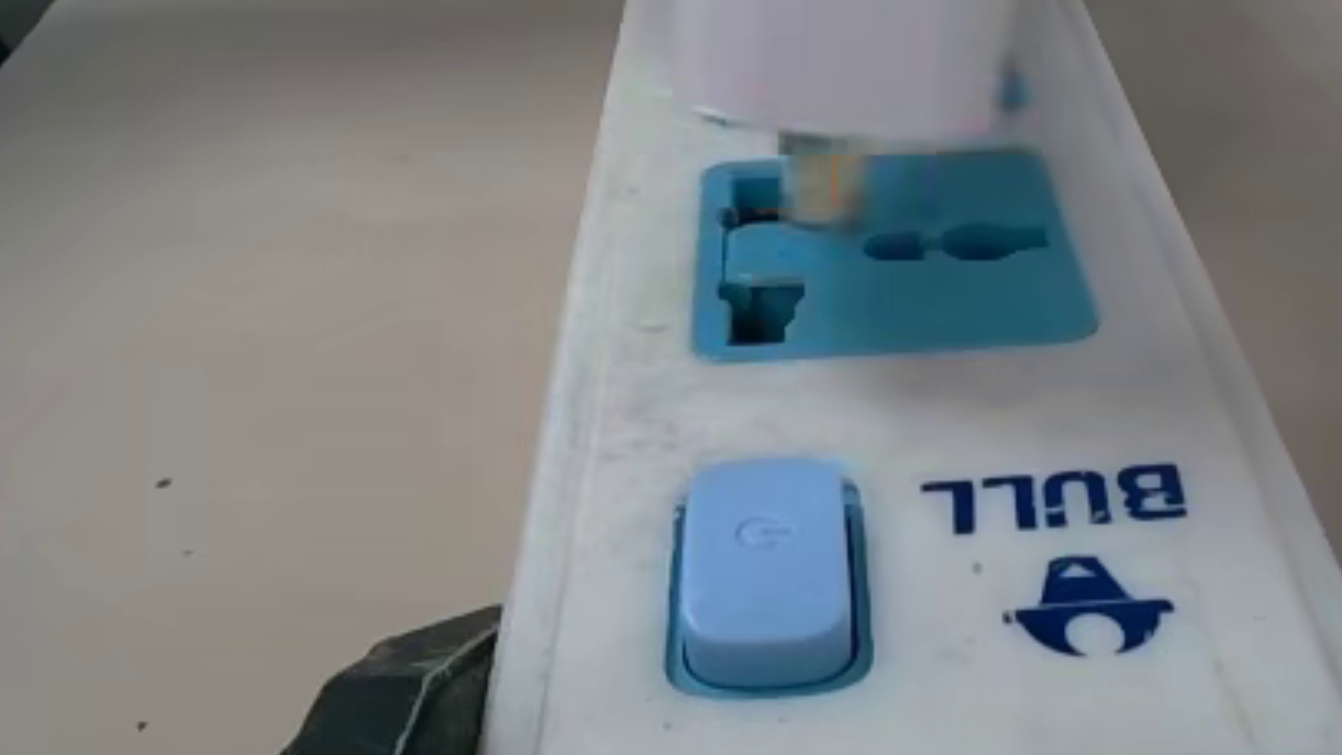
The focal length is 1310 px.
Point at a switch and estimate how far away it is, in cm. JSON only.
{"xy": [760, 542], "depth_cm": 8.4}
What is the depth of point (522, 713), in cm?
7.8
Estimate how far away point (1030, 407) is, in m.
0.097
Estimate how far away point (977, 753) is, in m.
0.074
